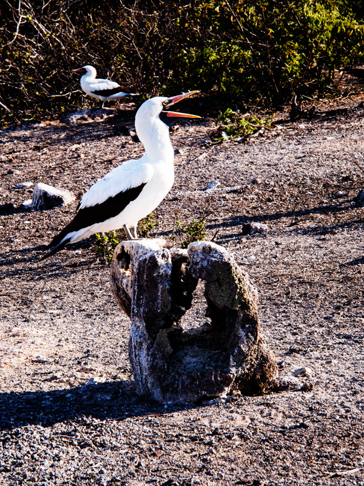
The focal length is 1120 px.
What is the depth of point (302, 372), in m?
7.449
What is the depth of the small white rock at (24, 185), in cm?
1623.4
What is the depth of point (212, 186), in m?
15.125
